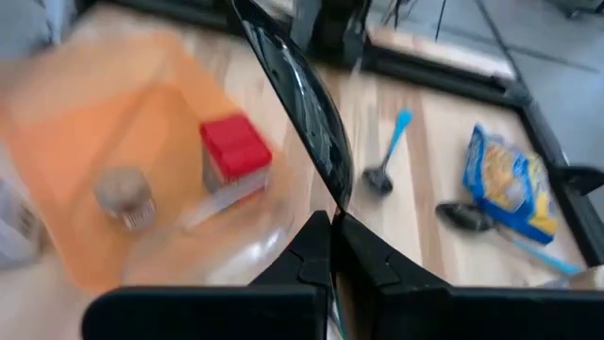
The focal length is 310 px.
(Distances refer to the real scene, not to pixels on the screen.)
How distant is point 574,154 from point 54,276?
2.688 m

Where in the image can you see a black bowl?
(302, 104)

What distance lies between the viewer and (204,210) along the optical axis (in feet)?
1.022

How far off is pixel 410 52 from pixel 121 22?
48.6 centimetres

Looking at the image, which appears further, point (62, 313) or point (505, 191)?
point (505, 191)

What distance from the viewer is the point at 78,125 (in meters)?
0.339

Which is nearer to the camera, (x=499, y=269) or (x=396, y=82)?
(x=499, y=269)

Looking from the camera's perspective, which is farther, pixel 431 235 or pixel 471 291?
pixel 431 235

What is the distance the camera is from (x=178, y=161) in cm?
34.1

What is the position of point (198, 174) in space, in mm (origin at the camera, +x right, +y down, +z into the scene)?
(-113, 3, 337)

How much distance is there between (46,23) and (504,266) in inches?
25.87

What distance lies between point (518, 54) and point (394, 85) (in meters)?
2.983

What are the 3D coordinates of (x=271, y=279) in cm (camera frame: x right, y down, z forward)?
(-0.6, 2.2, 6.1)

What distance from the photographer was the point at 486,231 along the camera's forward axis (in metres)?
0.378

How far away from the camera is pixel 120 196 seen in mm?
249

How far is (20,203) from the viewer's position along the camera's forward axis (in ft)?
0.755

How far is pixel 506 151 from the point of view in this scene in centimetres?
41.7

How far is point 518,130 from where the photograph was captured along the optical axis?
52.1 cm
